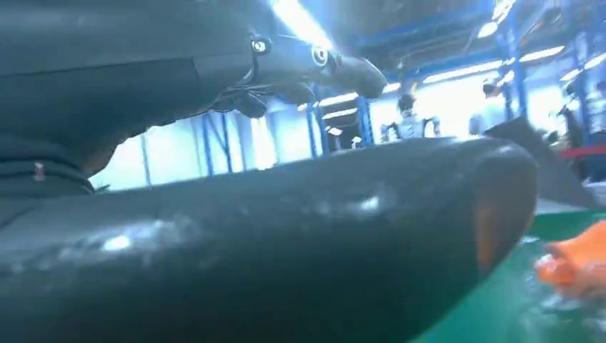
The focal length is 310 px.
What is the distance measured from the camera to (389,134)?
2577 millimetres

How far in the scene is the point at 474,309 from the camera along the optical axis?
0.888ft

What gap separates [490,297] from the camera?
0.289 m

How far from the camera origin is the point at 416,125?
2.507 m

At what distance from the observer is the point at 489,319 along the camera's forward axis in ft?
0.828

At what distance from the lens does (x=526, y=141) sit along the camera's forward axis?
679mm
